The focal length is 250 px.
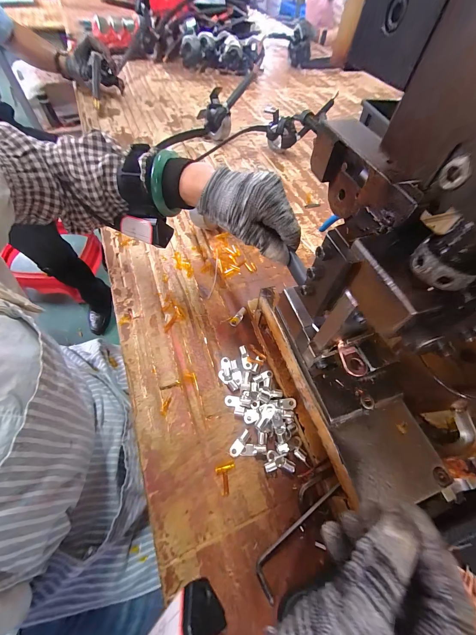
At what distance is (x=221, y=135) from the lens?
26.45 inches

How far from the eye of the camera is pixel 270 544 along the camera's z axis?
0.794 ft

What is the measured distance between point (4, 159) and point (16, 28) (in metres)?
0.967

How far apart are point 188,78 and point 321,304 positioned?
1.149m

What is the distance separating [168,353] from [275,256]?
19.4 centimetres

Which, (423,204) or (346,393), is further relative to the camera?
(346,393)

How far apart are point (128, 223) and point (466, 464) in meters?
0.416

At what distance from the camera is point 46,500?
19.7cm

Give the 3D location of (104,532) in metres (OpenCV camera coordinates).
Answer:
(-0.169, 0.272, 0.317)

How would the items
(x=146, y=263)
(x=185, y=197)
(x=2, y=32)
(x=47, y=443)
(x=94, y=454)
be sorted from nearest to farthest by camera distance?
(x=47, y=443) < (x=185, y=197) < (x=94, y=454) < (x=146, y=263) < (x=2, y=32)

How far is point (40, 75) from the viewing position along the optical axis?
1548 millimetres

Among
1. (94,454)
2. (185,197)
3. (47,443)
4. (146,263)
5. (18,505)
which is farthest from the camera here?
(146,263)

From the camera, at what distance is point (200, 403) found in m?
0.312

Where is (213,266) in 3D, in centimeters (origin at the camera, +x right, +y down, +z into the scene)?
(-4.2, -8.9, 43.7)

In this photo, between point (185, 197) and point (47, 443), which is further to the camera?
point (185, 197)

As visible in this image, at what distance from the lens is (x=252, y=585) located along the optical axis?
22.7 centimetres

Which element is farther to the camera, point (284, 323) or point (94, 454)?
point (94, 454)

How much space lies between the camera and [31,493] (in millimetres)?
183

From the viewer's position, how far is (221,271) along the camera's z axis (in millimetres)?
429

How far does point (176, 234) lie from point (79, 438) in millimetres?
359

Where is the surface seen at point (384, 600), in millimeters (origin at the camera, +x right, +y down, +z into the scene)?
(69, 133, 118)

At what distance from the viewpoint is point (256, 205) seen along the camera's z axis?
0.232m

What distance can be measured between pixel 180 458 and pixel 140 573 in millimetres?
220
